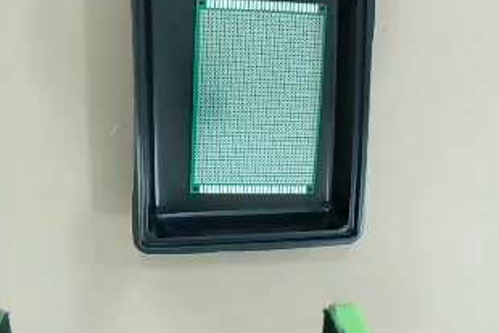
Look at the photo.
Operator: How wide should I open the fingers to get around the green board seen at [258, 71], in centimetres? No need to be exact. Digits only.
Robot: 8
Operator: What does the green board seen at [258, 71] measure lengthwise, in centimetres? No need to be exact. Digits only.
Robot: 12
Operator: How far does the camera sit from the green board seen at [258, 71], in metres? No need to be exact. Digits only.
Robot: 0.34
